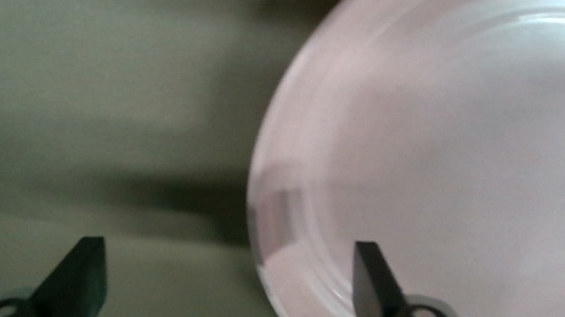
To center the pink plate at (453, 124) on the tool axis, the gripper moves 0.079 m right and 0.051 m up.
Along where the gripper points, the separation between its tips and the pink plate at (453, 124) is 0.005 m.
